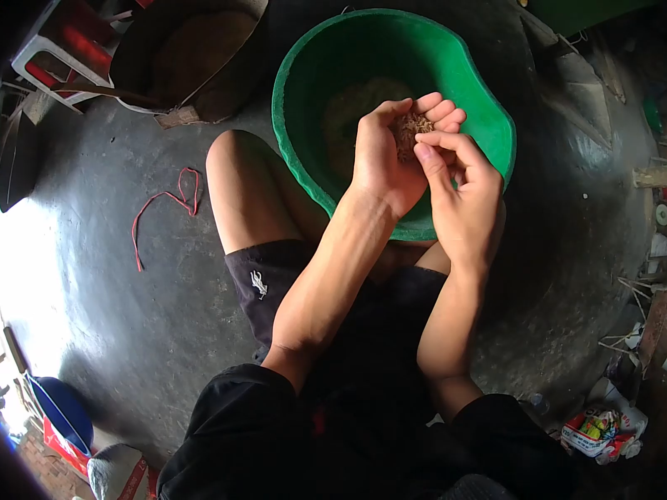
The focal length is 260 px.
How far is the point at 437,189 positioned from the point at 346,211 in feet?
0.278

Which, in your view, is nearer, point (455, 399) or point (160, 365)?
point (455, 399)

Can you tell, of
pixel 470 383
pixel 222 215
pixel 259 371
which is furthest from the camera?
pixel 222 215

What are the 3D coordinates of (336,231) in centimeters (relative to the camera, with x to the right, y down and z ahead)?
(0.2, -1.8, 24.6)

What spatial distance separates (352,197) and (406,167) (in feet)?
0.205

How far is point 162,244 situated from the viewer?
543mm

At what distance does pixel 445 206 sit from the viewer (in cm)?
20.2

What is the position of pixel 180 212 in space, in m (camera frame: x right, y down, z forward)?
(-0.373, -0.088, 0.537)

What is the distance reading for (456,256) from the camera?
8.23 inches

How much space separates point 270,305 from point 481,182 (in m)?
0.324

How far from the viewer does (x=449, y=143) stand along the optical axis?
19.3 centimetres

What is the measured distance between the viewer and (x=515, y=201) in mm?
651

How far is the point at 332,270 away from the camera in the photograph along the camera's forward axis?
25.9cm

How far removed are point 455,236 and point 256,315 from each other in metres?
0.310

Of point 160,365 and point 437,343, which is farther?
point 160,365

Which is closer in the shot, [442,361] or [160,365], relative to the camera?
[442,361]

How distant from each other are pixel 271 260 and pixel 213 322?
33.8 centimetres

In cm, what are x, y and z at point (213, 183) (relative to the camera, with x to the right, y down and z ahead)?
(-19.8, -10.9, 38.0)

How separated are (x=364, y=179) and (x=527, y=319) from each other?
847 mm

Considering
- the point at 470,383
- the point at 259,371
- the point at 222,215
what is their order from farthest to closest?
the point at 222,215, the point at 470,383, the point at 259,371

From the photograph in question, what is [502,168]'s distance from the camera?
399mm

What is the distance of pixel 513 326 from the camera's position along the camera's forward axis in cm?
67.5

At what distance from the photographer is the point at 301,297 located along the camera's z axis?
0.942ft
